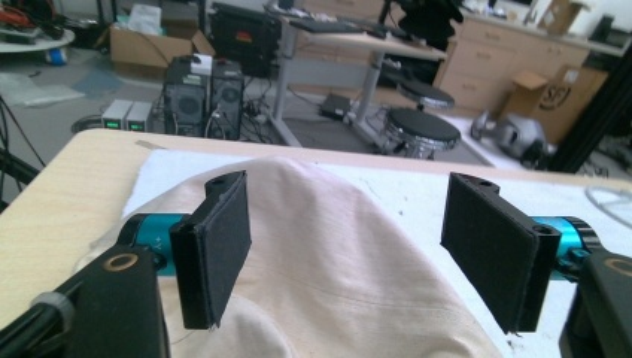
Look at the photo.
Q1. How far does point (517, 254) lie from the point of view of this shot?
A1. Approximately 72 mm

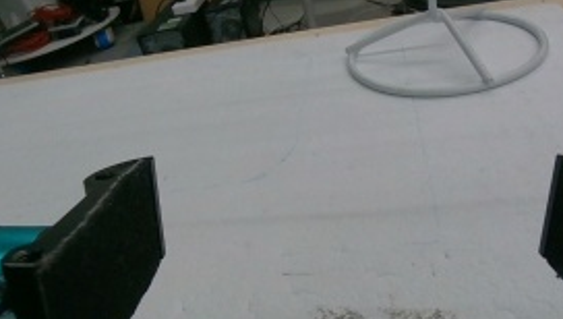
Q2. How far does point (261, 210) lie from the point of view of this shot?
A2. Approximately 224 mm

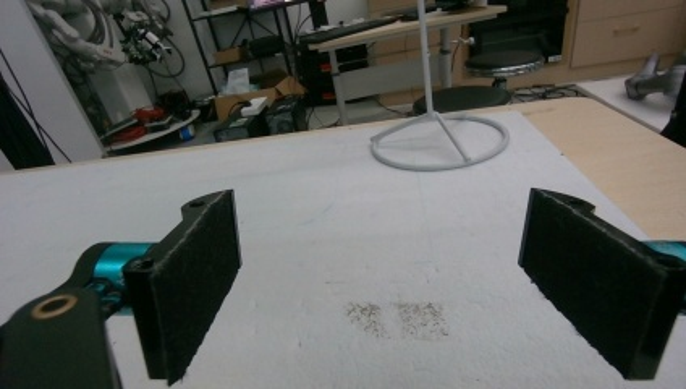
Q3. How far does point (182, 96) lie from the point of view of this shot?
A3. Approximately 3155 mm

